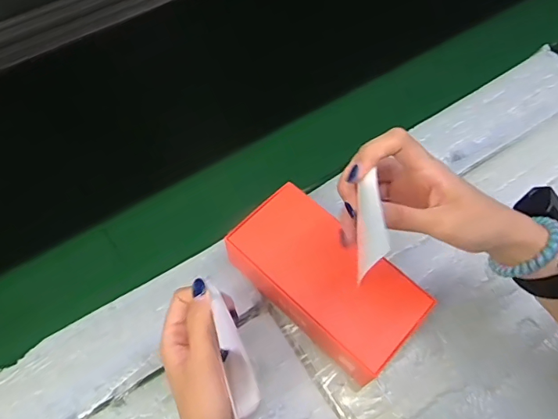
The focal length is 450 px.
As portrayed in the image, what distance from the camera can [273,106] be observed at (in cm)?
93.5

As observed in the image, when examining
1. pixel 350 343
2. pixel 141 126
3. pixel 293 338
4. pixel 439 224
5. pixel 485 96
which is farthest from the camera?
pixel 141 126

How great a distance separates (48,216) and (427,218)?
0.689 m

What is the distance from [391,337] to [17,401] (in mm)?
338

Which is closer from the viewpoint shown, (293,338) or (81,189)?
(293,338)

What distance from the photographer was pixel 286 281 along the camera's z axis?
40.4 centimetres

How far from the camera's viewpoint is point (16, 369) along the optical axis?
0.419 meters

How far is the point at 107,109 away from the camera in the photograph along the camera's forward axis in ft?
2.739

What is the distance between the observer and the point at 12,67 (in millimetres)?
713

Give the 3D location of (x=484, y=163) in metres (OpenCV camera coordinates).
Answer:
(0.248, -0.055, 0.540)

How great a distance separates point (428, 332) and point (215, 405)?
0.767ft

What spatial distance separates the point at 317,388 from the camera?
41.6 cm

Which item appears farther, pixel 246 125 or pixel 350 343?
pixel 246 125

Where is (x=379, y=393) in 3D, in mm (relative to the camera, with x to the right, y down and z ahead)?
(93, 170, 413)

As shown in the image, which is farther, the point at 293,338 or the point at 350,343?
the point at 293,338

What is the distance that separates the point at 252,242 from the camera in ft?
1.375

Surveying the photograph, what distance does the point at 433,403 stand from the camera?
41.1 cm

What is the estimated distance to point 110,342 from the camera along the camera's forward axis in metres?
0.434

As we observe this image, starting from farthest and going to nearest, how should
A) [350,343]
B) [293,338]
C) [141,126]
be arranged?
1. [141,126]
2. [293,338]
3. [350,343]

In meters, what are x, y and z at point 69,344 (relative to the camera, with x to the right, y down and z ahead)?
(-0.202, 0.130, 0.433)

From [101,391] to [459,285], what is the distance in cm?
36.7

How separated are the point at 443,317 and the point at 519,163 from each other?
0.746 feet

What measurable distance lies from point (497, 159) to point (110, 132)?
66.3 centimetres
